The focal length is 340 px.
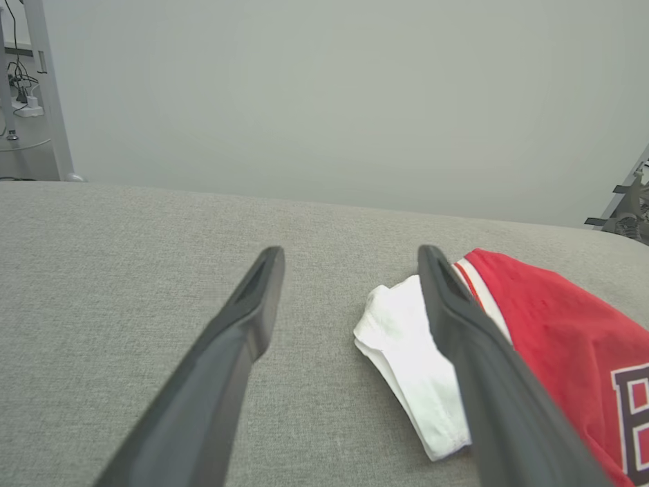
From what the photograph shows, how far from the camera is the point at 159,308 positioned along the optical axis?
25.3 cm

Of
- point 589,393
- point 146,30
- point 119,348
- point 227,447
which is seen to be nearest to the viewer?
point 227,447

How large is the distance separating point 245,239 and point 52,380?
0.185m

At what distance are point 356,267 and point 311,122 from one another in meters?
0.382

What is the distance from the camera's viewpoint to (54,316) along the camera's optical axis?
0.769 ft

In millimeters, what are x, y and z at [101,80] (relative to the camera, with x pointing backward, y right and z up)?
(-552, -369, 270)

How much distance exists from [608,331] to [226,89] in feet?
1.970

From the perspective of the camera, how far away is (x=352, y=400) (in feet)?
0.717

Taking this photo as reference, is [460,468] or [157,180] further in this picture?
[157,180]

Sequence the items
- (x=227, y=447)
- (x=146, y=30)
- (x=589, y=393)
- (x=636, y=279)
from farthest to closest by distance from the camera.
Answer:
(x=146, y=30) > (x=636, y=279) > (x=589, y=393) > (x=227, y=447)

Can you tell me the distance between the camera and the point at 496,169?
70.4 centimetres

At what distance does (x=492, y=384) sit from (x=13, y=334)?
0.283m

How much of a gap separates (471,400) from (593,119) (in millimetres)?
838

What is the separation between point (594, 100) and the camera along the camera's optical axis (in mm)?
631

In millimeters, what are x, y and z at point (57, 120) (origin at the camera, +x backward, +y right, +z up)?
(-587, -470, 217)

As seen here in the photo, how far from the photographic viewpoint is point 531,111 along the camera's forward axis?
25.02 inches

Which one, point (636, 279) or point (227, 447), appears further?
point (636, 279)

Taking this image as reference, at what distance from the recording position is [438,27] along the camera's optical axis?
53.9 cm

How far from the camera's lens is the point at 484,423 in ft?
0.200

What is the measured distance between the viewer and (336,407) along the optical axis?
0.700 ft

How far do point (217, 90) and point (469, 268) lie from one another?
0.510 metres

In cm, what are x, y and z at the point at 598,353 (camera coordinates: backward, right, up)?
(-19.2, 16.3, -6.6)

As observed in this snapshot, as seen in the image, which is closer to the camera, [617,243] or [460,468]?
[460,468]
